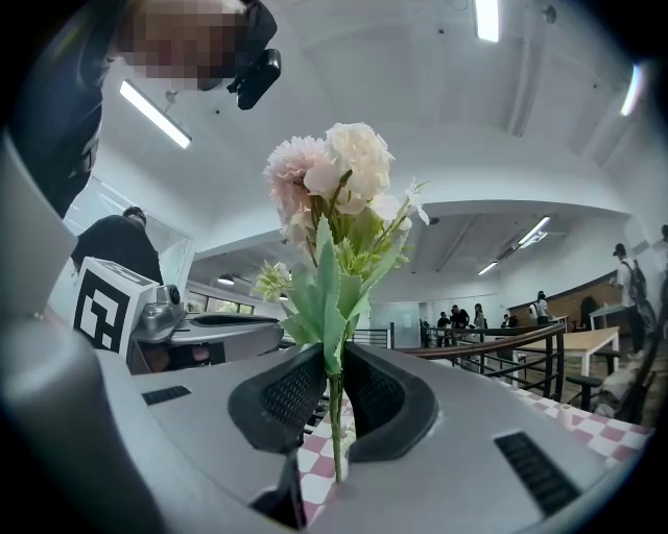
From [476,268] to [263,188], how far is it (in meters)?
6.85

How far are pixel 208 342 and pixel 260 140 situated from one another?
2748 mm

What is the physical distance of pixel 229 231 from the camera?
212.2 cm

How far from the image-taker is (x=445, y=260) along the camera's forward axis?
14.374ft

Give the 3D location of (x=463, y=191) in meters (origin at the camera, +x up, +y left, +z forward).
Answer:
(0.684, -1.166, 1.122)

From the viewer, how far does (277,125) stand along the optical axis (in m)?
1.65

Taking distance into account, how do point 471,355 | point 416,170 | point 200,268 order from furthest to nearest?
point 200,268 → point 416,170 → point 471,355

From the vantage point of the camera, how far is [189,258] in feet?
7.06

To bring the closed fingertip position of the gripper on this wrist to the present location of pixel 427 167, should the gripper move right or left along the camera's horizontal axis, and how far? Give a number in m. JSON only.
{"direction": "right", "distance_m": 0.957}

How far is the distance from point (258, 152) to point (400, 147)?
80.73 inches

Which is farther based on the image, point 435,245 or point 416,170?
point 435,245

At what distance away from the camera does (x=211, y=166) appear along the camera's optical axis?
2087 mm

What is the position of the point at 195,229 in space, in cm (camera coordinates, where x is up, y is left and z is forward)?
(66.6, 253.0, 228.5)

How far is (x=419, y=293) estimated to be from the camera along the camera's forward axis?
200.23 inches

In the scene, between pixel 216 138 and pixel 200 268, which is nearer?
pixel 216 138

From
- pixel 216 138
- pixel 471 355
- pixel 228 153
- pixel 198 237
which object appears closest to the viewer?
pixel 471 355

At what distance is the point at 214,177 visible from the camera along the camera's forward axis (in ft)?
7.54

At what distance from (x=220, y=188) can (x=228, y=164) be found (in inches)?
24.48

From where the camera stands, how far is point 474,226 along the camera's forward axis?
9.632 feet

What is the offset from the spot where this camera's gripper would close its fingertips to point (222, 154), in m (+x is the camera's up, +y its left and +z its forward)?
(1.899, 1.846, 1.852)

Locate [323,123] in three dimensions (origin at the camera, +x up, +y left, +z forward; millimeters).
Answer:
(1851, 158, 1631)

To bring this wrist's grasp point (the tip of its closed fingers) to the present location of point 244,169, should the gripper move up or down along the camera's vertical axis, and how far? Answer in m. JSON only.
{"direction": "up", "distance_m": 1.719}

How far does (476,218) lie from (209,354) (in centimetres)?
425.2

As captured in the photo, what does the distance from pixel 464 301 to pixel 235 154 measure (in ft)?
23.32

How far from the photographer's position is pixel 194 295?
465.9 cm

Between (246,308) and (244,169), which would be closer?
(244,169)

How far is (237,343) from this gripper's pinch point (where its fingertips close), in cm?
11.7
